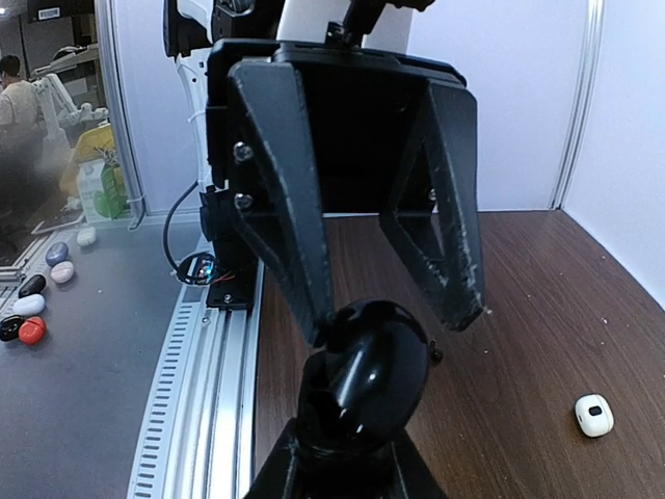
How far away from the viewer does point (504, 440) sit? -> 30.9 centimetres
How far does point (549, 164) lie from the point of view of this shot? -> 74.7 centimetres
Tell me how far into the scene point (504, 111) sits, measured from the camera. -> 66.6 centimetres
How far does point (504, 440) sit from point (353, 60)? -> 37.8 centimetres
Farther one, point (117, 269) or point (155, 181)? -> Point (155, 181)
